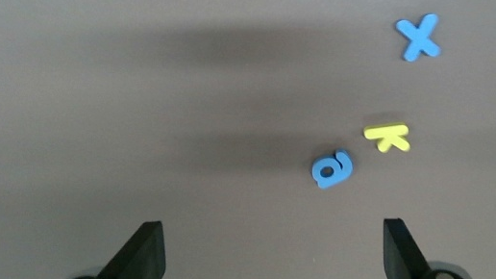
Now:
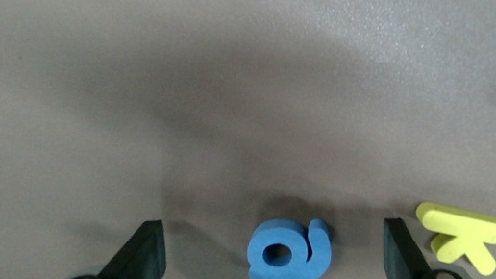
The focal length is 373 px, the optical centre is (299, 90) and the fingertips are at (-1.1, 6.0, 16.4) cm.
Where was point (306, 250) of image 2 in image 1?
[339, 164]
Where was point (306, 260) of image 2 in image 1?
[340, 169]
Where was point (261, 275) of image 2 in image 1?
[324, 183]
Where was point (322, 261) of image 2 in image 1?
[348, 166]
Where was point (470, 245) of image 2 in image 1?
[392, 139]
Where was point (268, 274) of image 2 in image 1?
[326, 182]
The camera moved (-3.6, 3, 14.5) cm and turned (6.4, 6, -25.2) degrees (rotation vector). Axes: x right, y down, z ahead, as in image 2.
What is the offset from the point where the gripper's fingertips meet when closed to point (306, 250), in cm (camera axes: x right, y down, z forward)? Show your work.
In image 1: (339, 164)
Lens distortion: small
Corrected for the turn = (339, 164) rotated by (-6.4, -6, 25.2) degrees = (256, 209)
Parallax in x = 256 - 306 = -50 px
Pixels from centre = 256 - 299 = -43 px
Depth = (focal length * move right - pixels from centre * move ahead) / parallax = (373 * (-3.6) - (-43) * 14.5) / (-50) = (-1342.8 - (-623.5)) / (-50) = -719.3 / (-50) = 14.4 cm
Right of the camera = (x - centre x) * depth / focal length = (306 - 299) * 14.4 / 373 = 0.3 cm
Down from the camera = (y - centre y) * depth / focal length = (250 - 90) * 14.4 / 373 = 6.2 cm
Offset = (right, down, depth) - fingertips = (0.3, 6.2, 14.4) - (-1.1, 6.0, 16.4) = (1.4, 0.2, -2.0) cm
Is that point where the fingertips would close? yes
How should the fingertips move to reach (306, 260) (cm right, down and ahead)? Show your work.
In image 1: (340, 169)
Lens distortion: small
Corrected for the turn = (340, 169) rotated by (-6.4, -6, 25.2) degrees = (255, 214)
Parallax in x = 255 - 306 = -51 px
Pixels from centre = 255 - 299 = -44 px
Depth = (focal length * move right - pixels from centre * move ahead) / parallax = (373 * (-3.6) - (-44) * 14.5) / (-51) = (-1342.8 - (-638)) / (-51) = -704.8 / (-51) = 13.8 cm
Right of the camera = (x - centre x) * depth / focal length = (306 - 299) * 13.8 / 373 = 0.3 cm
Down from the camera = (y - centre y) * depth / focal length = (260 - 90) * 13.8 / 373 = 6.3 cm
Offset = (right, down, depth) - fingertips = (0.3, 6.3, 13.8) - (-1.1, 6.0, 16.4) = (1.4, 0.3, -2.6) cm
Is that point where the fingertips would close? maybe
